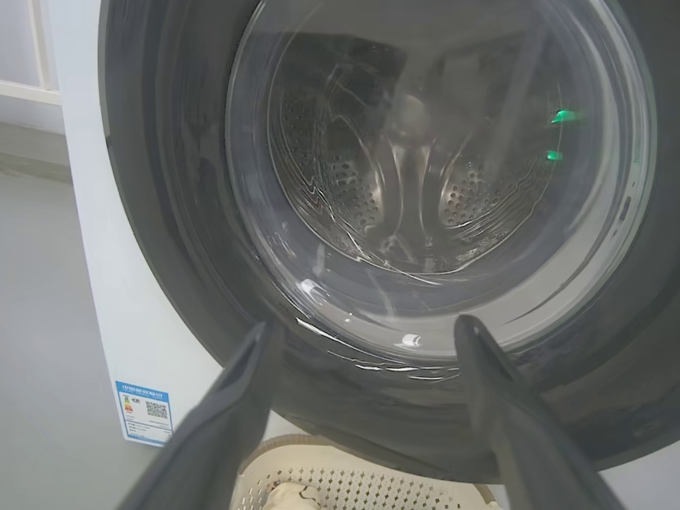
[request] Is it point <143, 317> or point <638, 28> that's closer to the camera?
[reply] point <638, 28>
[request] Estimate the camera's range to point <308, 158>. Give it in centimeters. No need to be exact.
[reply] 38
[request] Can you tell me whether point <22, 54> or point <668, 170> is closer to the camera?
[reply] point <668, 170>
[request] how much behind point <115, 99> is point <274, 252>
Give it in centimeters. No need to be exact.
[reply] 7
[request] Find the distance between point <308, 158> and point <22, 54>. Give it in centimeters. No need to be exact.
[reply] 134
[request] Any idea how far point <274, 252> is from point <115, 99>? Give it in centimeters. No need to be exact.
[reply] 17
